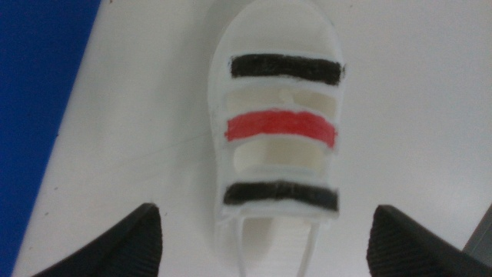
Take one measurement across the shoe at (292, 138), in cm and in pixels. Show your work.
True span ≈ 4.7 cm
Endpoints: (213, 138), (336, 138)
Apparent span = 336 - 213 = 123 px
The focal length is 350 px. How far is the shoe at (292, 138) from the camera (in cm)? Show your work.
Distance from the camera = focal length * true span / apparent span = 350 * 4.7 / 123 = 13.4 cm
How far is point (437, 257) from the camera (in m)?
0.083
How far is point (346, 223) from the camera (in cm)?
17.2
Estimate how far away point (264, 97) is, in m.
0.130
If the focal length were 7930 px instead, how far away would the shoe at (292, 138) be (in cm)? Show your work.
Distance from the camera = focal length * true span / apparent span = 7930 * 4.7 / 123 = 303.0 cm
